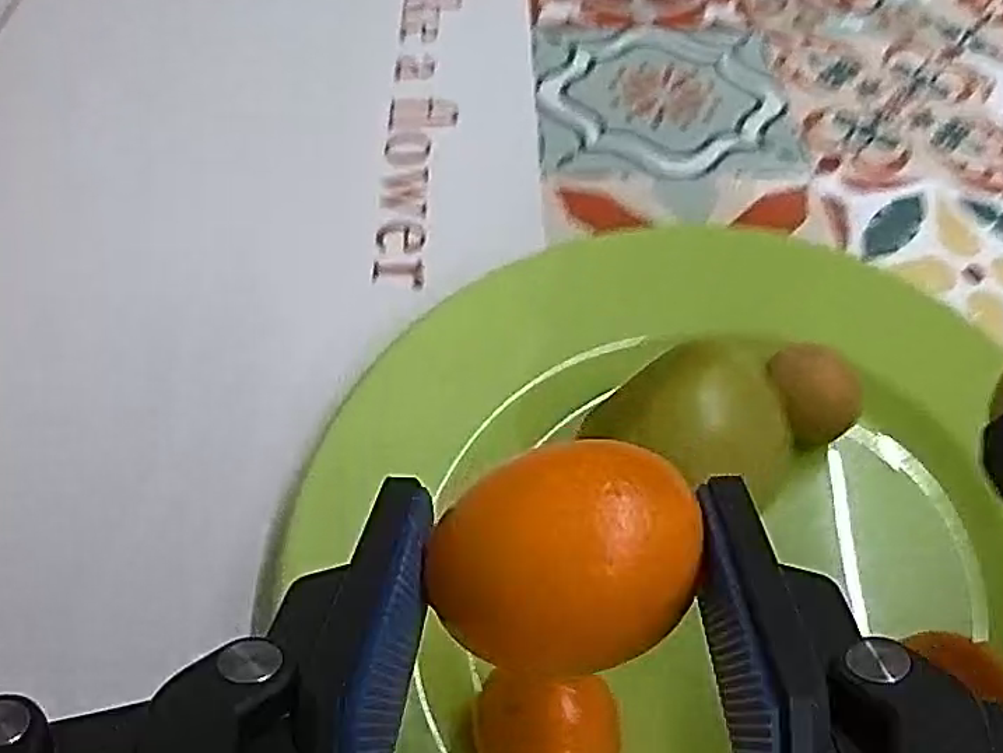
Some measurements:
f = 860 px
**How wide is the orange at (567,559) from the gripper's point of view?**
Edge to edge, the orange at (567,559) spans 1.4 in.

**distance from camera to the orange at (567,559)?**
The estimated depth of the orange at (567,559) from the camera is 3.9 in.

